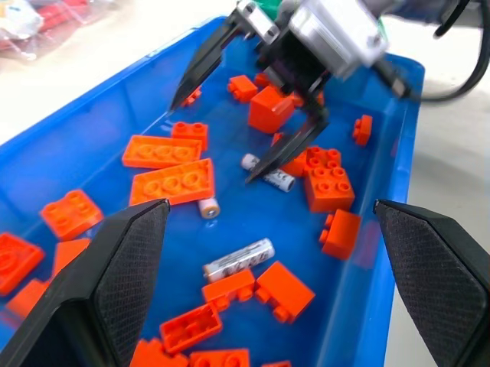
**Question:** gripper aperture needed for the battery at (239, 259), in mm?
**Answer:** 12 millimeters

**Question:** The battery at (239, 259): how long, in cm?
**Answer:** 4.6 centimeters

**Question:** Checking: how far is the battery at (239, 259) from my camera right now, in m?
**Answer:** 0.184 meters

